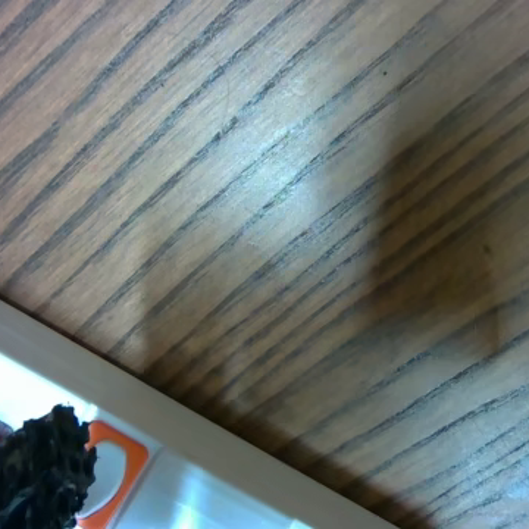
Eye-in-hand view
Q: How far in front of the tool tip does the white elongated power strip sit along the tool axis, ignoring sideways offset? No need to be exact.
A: 5 millimetres.
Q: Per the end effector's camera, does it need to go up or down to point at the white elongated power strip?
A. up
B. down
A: B
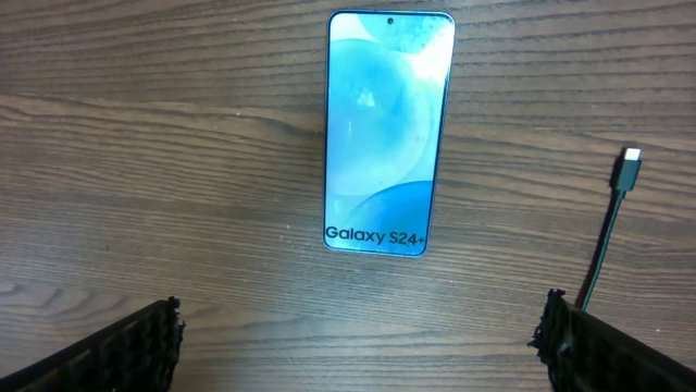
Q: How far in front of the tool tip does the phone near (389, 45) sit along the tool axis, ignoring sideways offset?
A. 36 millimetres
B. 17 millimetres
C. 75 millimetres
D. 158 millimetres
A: D
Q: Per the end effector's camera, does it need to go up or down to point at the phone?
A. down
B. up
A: B
